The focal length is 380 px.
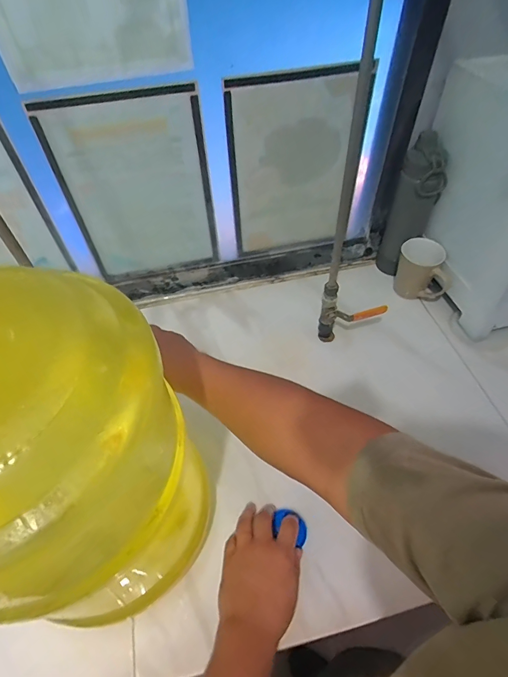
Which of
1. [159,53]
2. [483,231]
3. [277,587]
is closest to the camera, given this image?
[277,587]

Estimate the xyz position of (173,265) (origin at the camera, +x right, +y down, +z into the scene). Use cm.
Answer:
(-15.8, -14.4, 75.0)

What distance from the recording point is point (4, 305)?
248 mm

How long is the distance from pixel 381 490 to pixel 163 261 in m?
0.586

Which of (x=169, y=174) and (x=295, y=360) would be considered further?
(x=295, y=360)

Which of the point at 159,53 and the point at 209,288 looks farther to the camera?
the point at 209,288

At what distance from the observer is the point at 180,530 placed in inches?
18.36

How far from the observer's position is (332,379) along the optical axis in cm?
67.6

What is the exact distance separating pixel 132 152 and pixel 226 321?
0.330m

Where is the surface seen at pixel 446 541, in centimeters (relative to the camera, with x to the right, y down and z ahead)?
(12.8, 13.5, 25.3)

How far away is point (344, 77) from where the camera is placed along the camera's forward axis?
1.723ft

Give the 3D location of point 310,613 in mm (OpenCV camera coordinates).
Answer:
(69, 337, 465)

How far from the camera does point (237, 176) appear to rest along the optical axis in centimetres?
64.9

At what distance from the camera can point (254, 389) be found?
0.415 m

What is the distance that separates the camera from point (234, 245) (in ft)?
2.449

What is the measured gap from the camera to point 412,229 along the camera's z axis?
712mm

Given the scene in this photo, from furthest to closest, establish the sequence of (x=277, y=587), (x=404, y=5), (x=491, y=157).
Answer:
(x=491, y=157), (x=404, y=5), (x=277, y=587)

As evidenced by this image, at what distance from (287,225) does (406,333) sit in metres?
0.307

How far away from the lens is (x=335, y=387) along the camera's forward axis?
671 millimetres

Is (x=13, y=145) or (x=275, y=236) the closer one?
(x=13, y=145)

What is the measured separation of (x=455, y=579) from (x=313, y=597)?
29.2 centimetres

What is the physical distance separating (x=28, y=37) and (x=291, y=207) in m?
0.432

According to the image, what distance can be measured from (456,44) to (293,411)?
758 mm
